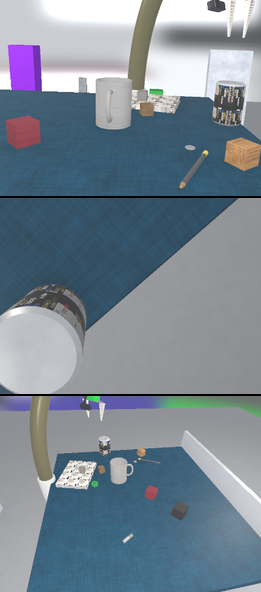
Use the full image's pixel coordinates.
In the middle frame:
Seen from the camera, which is farther off, the can at pixel [38, 342] or the point at [192, 300]? the point at [192, 300]
At what distance from the camera does the point at [254, 329] appear? 1380 mm
what is distance of the point at [32, 376] to the camera 195 mm
Which is farther out, the point at [33, 326] or the point at [178, 387]? the point at [178, 387]
In this picture, how far from the camera is the point at [33, 366]? 194 mm
